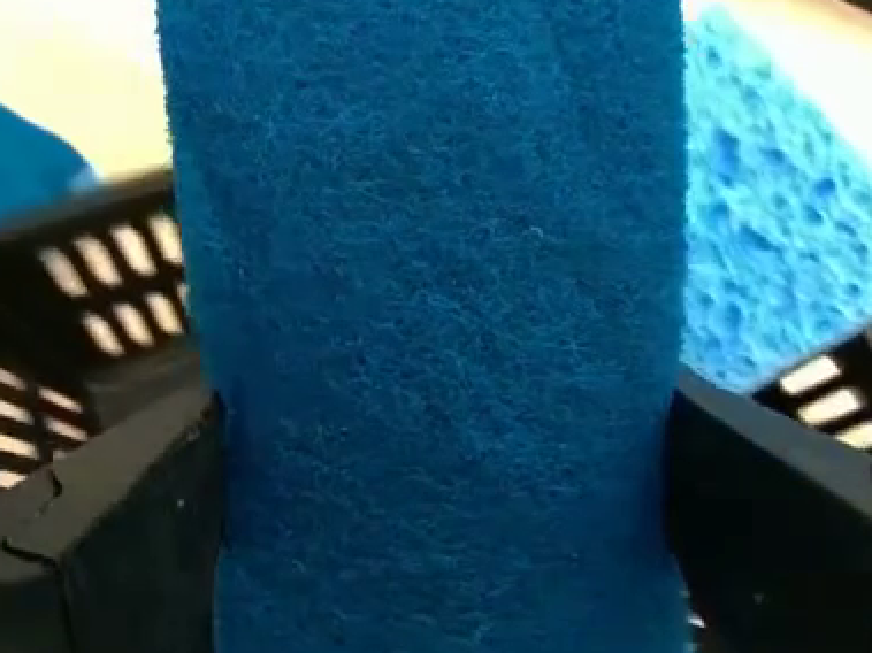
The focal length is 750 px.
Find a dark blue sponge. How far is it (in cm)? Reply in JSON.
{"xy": [433, 164], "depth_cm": 8.1}
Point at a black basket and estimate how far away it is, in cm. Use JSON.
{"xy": [49, 295], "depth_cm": 15.4}
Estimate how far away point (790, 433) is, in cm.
8.3
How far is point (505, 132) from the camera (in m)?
0.08
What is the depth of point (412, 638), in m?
0.09
